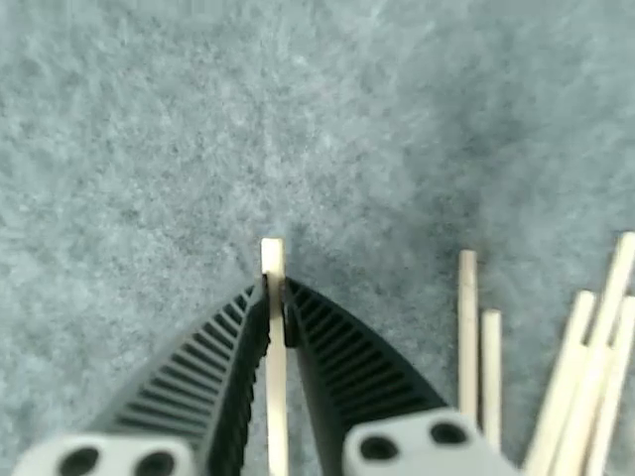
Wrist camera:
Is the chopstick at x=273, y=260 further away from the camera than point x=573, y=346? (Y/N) N
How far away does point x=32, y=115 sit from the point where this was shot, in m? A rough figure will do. approximately 0.12 m
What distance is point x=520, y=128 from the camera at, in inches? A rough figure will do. approximately 6 in
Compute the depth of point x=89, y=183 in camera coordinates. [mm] approximately 127 mm
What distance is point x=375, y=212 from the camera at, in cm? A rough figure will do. approximately 14 cm
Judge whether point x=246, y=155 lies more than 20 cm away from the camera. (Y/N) N
